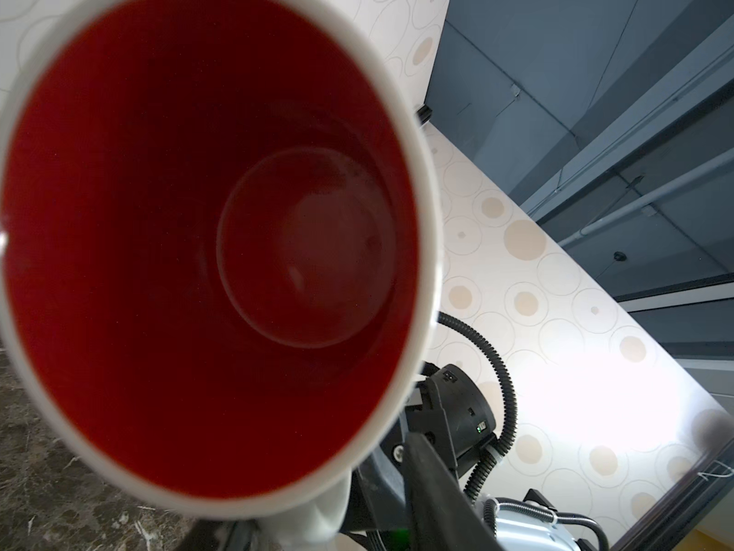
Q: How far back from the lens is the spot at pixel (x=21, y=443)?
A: roughly 31.7 centimetres
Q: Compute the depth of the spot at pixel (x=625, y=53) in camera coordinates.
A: roughly 222.4 centimetres
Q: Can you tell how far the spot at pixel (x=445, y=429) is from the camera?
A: roughly 17.9 centimetres
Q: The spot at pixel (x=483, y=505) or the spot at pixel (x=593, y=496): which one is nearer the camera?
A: the spot at pixel (x=483, y=505)
